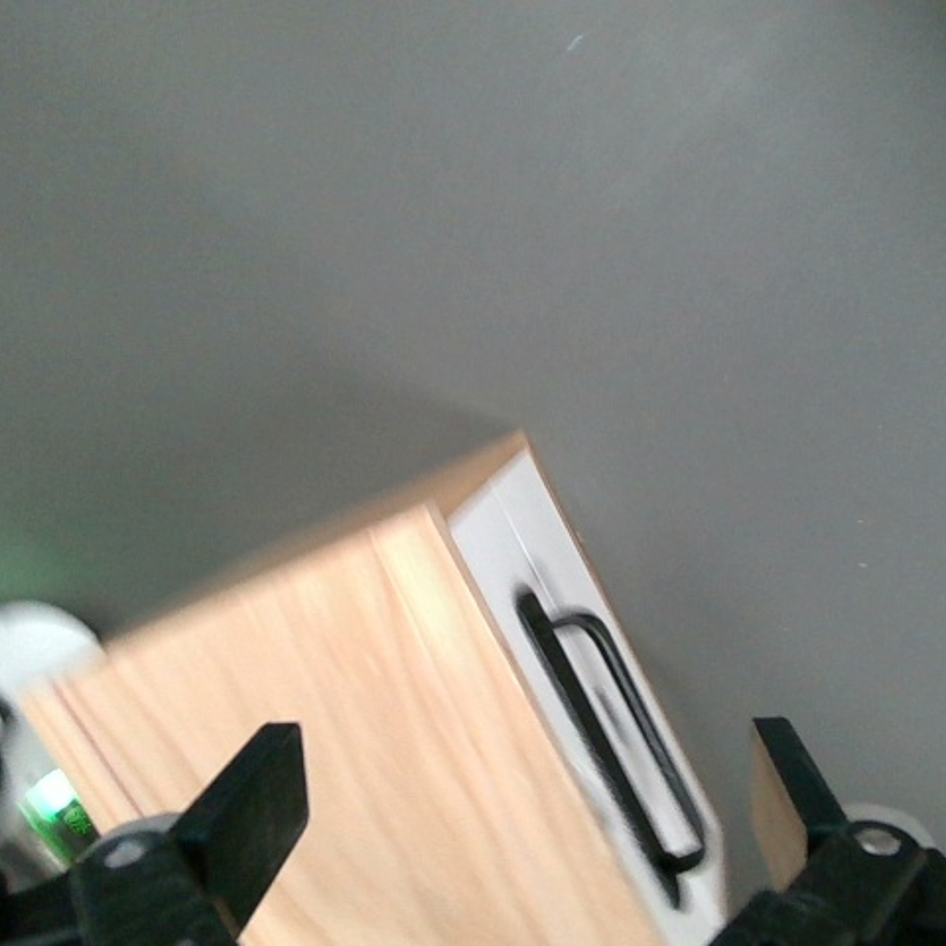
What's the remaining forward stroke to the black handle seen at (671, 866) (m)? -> 0.251 m.
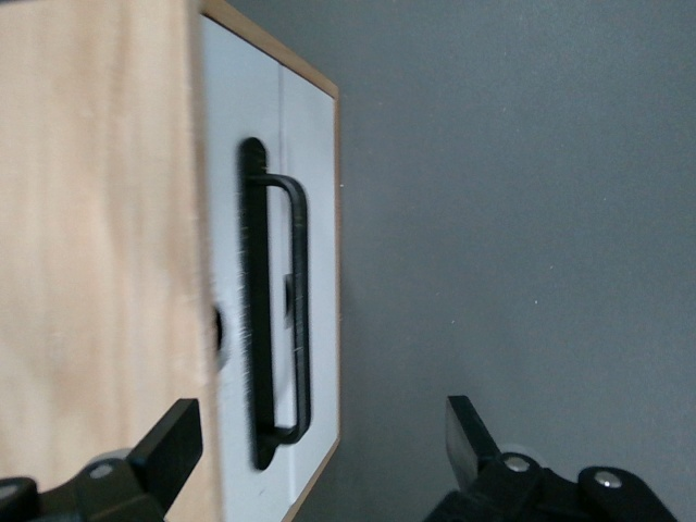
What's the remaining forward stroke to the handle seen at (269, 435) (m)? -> 0.100 m.
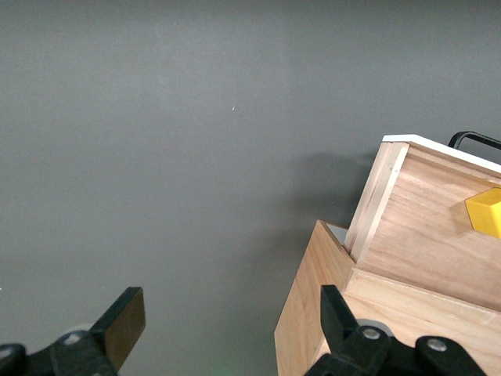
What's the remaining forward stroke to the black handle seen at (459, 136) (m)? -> 0.240 m.
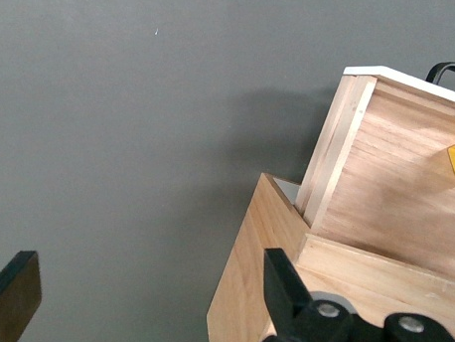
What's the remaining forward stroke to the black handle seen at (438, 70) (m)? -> 0.245 m.
